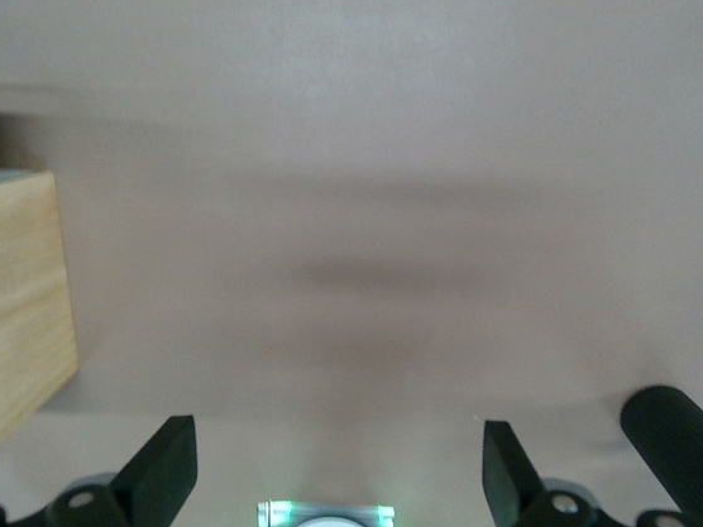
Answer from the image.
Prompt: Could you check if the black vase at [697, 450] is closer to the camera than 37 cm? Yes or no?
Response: No

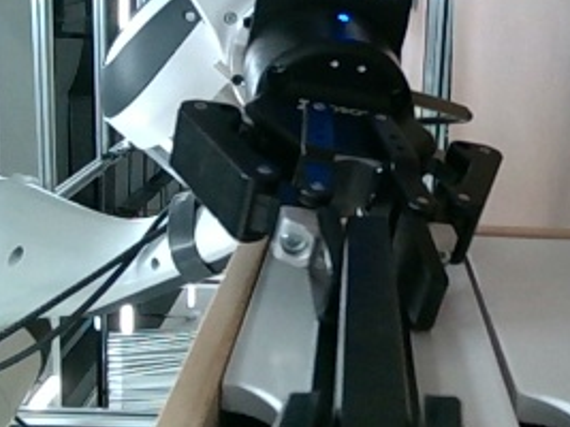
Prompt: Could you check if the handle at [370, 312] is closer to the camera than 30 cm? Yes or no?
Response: Yes

